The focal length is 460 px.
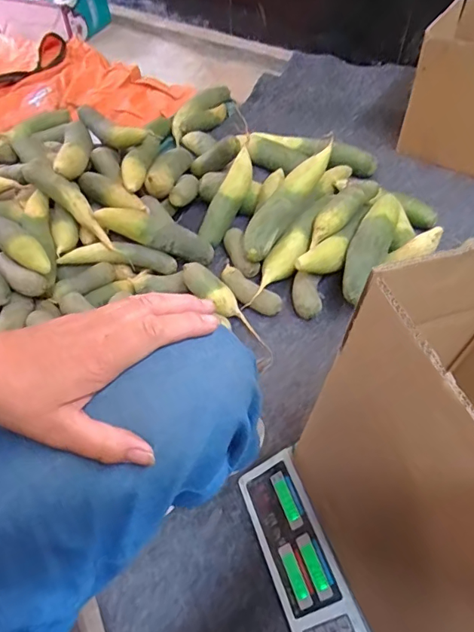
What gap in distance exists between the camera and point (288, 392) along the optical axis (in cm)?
79.8

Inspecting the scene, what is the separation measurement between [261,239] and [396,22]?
89.9cm

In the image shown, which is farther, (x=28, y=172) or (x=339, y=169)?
(x=339, y=169)

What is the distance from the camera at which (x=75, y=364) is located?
0.258m

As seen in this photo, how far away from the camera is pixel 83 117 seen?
1205 millimetres

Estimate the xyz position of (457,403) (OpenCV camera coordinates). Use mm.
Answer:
(133, 53, 284)

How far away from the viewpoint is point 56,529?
0.282 m

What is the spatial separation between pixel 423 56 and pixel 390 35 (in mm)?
385

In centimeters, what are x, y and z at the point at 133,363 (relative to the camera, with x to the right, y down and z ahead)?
(-6.2, 2.9, 27.2)

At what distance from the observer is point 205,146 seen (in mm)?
1249

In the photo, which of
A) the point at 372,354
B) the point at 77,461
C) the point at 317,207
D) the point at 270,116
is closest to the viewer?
the point at 77,461

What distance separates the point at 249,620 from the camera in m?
0.590

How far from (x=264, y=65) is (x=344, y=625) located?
165.2 centimetres

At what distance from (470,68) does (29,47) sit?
148.4cm

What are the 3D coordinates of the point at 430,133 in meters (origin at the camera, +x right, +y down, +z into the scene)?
(0.482, -0.454, 1.209)

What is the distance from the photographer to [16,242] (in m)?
0.823

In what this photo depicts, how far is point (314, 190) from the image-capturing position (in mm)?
1054

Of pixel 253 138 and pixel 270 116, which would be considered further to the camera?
pixel 270 116

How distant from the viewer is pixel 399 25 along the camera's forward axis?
4.468 feet

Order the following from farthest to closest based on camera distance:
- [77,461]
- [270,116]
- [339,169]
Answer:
1. [270,116]
2. [339,169]
3. [77,461]

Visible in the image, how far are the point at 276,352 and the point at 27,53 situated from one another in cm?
159.1

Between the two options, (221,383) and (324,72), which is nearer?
(221,383)

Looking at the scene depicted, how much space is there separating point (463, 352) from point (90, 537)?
42.5cm
